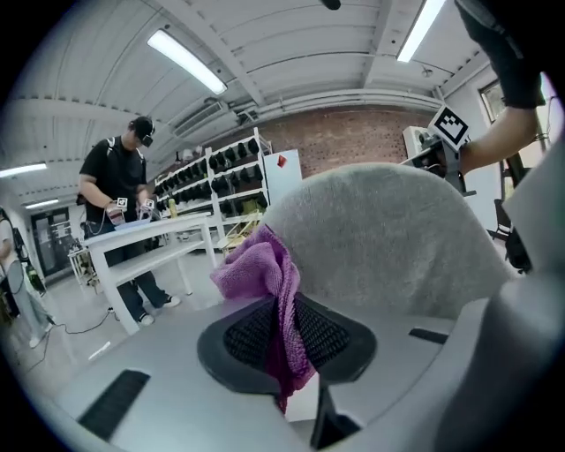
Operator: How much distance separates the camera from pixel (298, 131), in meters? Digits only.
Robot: 2.16
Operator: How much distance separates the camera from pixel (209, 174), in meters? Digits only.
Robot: 2.05
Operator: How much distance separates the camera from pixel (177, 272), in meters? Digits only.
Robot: 1.70
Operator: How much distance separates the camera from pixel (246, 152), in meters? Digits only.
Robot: 1.85
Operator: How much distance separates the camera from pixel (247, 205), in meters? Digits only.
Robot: 2.26
